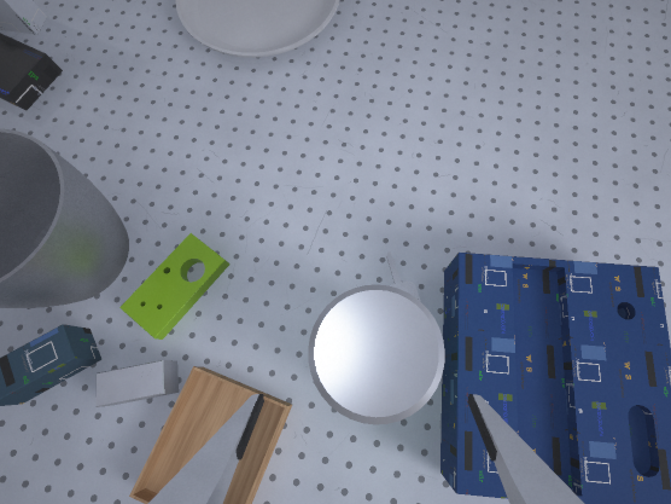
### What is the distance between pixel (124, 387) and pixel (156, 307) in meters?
0.065 m

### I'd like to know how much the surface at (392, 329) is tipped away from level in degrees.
0°

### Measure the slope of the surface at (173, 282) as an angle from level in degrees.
0°

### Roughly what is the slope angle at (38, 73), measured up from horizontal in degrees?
89°

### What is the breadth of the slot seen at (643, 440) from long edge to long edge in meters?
0.016 m

